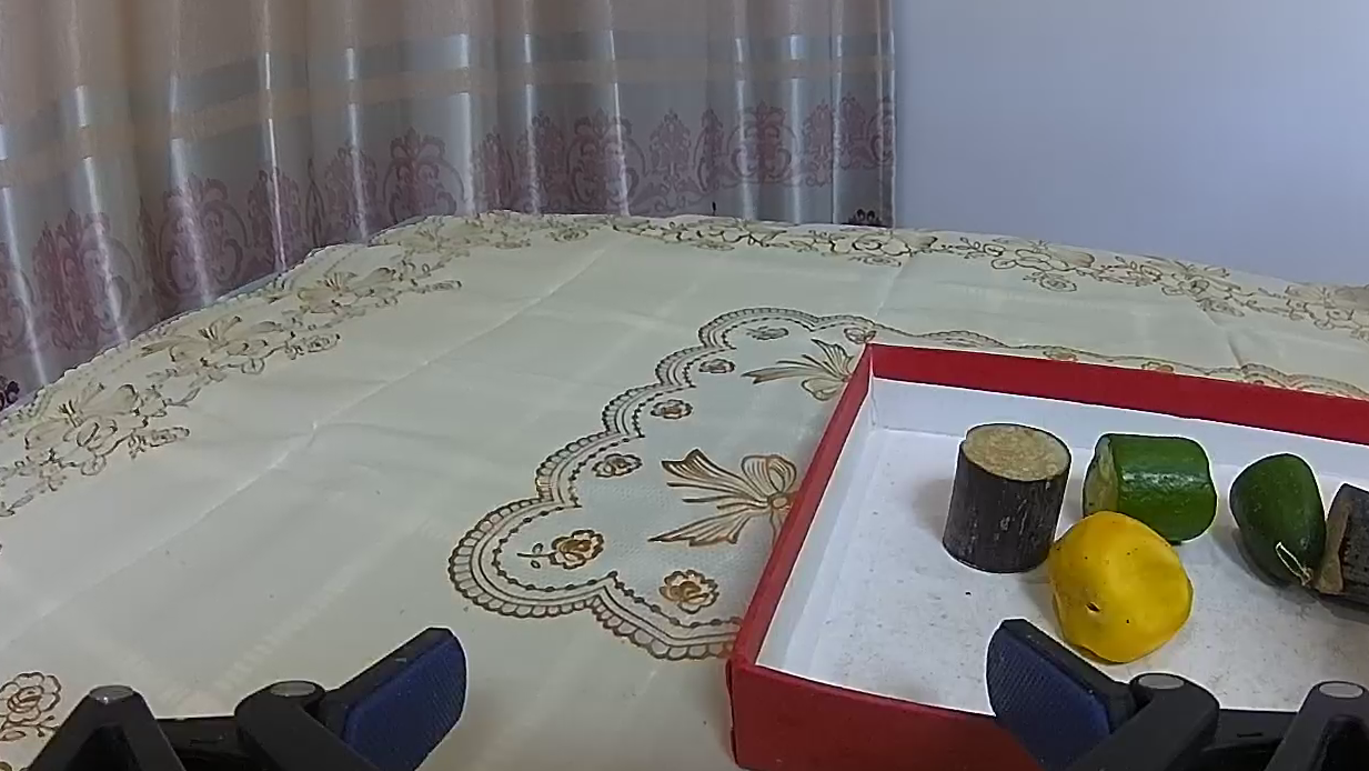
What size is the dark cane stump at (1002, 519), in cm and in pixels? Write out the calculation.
Real size ≈ 4.6 cm
Edges: (993, 572), (1020, 424)
Apparent size = √((1020 - 993)² + (572 - 424)²) = 150 px
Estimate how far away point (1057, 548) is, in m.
0.22
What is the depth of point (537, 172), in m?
1.00
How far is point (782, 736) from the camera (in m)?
0.17
